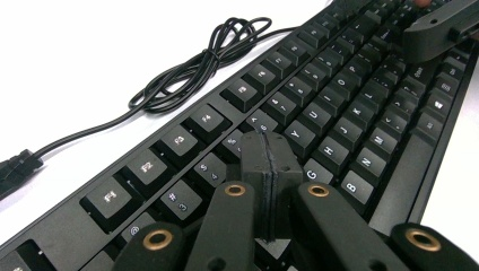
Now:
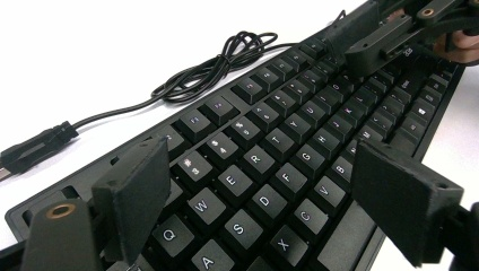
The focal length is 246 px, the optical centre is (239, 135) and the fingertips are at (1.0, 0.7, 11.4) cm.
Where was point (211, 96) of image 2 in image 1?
[198, 106]
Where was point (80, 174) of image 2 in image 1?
[43, 222]
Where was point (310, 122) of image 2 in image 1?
[313, 130]
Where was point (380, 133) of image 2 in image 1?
[394, 137]
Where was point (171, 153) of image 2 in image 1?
[151, 185]
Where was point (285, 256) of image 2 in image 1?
out of view
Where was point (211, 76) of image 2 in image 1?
[198, 76]
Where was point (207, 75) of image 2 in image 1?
[193, 75]
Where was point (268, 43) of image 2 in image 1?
[261, 31]
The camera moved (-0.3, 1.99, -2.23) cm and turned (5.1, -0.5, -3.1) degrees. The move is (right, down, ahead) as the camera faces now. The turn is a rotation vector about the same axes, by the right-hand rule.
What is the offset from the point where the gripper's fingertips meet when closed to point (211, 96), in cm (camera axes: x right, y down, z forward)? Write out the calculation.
Match in image 1: (198, 106)
Lens distortion: small
Without the rotation = (198, 106) rotated by (-5.1, 0.5, 3.1) degrees = (202, 126)
Disparity in y = 126 - 96 = 30 px
Pixels from centre = 126 - 135 = -9 px
Depth = (focal length · move down - pixels from centre · move ahead) / disparity = (246 · 1.99 - (-9) · (-2.23)) / 30 = (489.54 - 20.07) / 30 = 469.47 / 30 = 15.6 cm
Right of the camera = (x - centre x) · depth / focal length = (211 - 239) · 15.6 / 246 = -1.8 cm
Down from the camera = (y - centre y) · depth / focal length = (96 - 135) · 15.6 / 246 = -2.5 cm
From the fingertips = (right, down, depth) - fingertips = (-1.8, -2.5, 15.6) - (1.0, 0.7, 11.4) = (-2.8, -3.2, 4.2) cm
Is that point where the fingertips would close? no
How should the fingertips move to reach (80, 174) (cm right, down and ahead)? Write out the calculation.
Match in image 1: (43, 222)
Lens distortion: small
Without the rotation = (43, 222) rotated by (-5.1, 0.5, 3.1) degrees = (35, 236)
Disparity in y = 236 - 174 = 62 px
Pixels from centre = 236 - 135 = 101 px
Depth = (focal length · move down - pixels from centre · move ahead) / disparity = (246 · 1.99 - 101 · (-2.23)) / 62 = (489.54 - (-225.23)) / 62 = 714.77 / 62 = 11.5 cm
Right of the camera = (x - centre x) · depth / focal length = (80 - 239) · 11.5 / 246 = -7.4 cm
Down from the camera = (y - centre y) · depth / focal length = (174 - 135) · 11.5 / 246 = 1.8 cm
From the fingertips = (right, down, depth) - fingertips = (-7.4, 1.8, 11.5) - (1.0, 0.7, 11.4) = (-8.4, 1.1, 0.1) cm
Is that point where the fingertips would close? no
